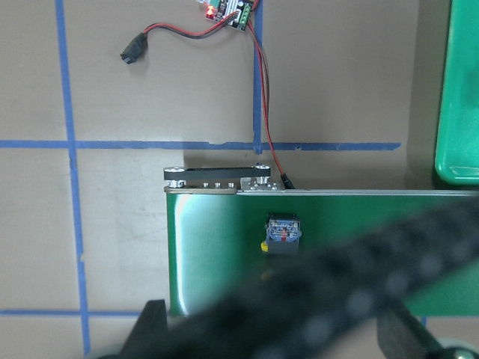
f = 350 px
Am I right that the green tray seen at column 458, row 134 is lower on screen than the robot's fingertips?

No.

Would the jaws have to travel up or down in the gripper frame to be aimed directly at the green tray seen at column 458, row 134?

Up.

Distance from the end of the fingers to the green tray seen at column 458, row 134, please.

16.1 inches.

